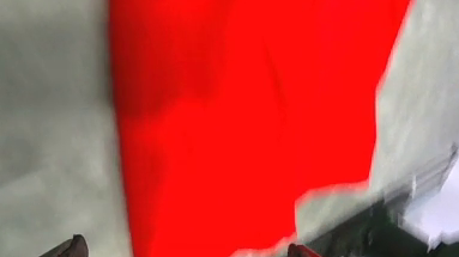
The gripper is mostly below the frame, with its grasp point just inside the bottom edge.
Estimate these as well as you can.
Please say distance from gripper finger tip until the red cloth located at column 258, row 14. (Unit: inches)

4.3

